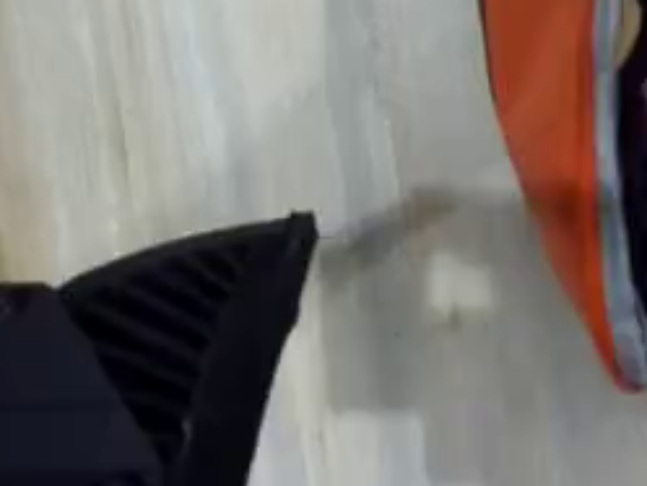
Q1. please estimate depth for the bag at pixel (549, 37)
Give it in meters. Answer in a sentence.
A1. It's roughly 0.316 meters from the lens.

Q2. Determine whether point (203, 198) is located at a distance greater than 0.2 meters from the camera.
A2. yes

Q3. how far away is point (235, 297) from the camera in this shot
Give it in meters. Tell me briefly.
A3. Maybe 0.168 meters.

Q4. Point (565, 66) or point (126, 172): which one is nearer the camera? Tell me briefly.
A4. Going with point (565, 66).

